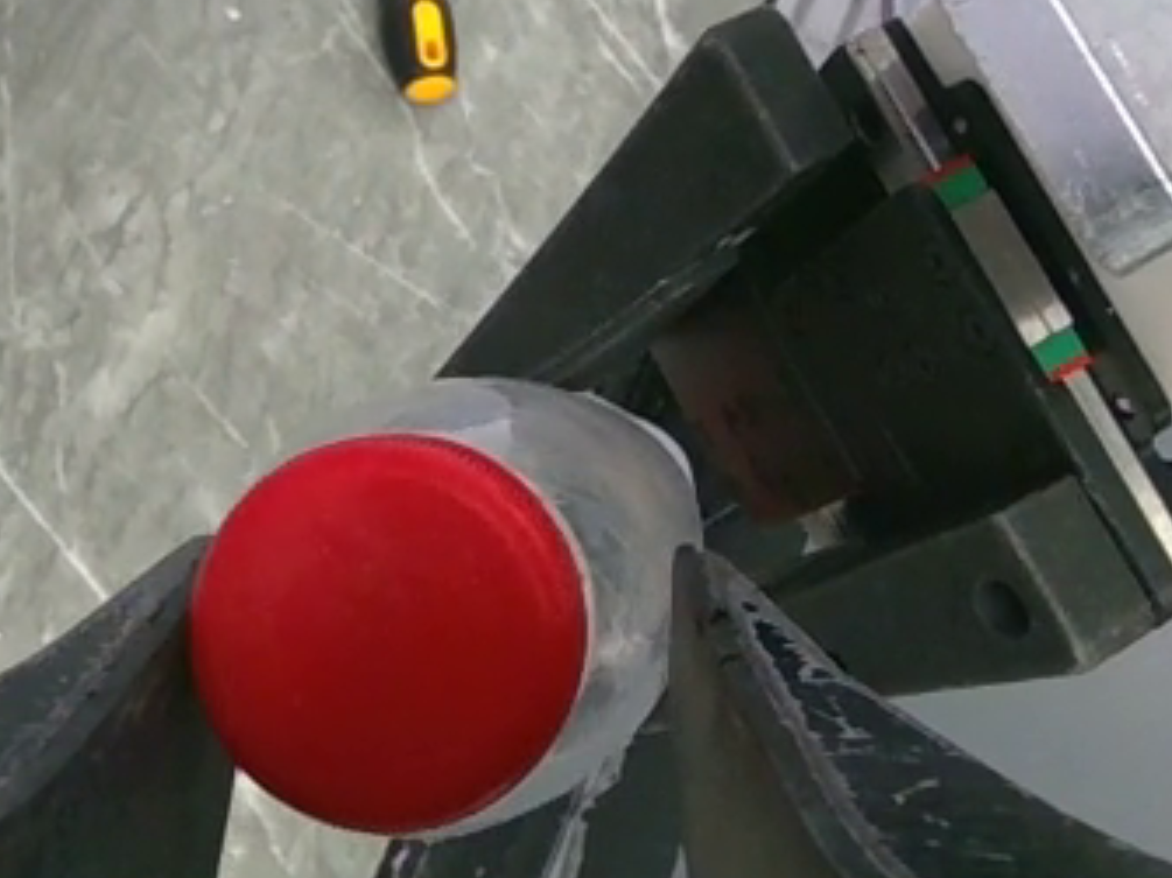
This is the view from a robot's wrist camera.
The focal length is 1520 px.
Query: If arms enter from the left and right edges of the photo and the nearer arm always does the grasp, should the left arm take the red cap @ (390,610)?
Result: yes
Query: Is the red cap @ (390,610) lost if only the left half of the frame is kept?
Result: no
